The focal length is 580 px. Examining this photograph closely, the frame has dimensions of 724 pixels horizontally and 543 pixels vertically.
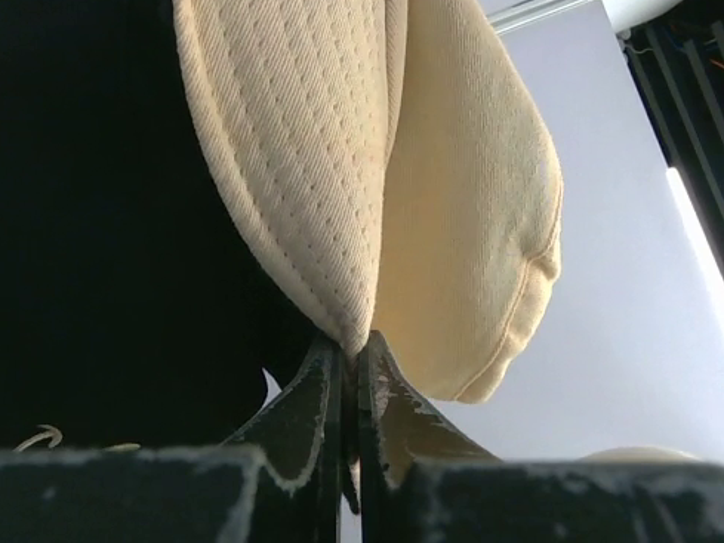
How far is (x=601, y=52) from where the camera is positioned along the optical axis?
947mm

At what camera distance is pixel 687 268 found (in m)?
0.975

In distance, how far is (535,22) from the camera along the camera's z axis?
36.43 inches

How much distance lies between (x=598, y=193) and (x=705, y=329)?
303 mm

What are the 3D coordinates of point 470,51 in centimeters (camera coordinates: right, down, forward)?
(3.2, -6.6, 17.0)

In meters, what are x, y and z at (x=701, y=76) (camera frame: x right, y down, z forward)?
(1.269, -0.732, 2.131)

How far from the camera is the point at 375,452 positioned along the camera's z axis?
0.076 meters

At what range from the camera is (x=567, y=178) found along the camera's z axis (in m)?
0.939

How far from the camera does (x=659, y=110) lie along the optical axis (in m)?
2.376

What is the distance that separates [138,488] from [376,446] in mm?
48

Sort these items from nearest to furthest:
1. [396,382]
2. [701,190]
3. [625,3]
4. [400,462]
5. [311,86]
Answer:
[400,462] < [396,382] < [311,86] < [625,3] < [701,190]

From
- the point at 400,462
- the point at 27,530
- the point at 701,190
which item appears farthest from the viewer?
the point at 701,190

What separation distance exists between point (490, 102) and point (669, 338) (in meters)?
0.944

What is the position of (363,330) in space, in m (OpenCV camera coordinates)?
(0.000, 0.014, 0.134)

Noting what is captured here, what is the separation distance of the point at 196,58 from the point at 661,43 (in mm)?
2572

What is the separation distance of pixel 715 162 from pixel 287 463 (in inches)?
103.31

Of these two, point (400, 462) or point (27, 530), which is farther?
point (400, 462)

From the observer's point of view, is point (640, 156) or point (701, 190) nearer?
point (640, 156)

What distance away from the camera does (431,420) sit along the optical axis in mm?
87

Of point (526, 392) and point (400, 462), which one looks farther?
point (526, 392)

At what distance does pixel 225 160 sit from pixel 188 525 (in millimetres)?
104

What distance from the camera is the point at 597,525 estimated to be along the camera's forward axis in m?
0.032

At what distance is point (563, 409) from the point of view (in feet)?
3.107
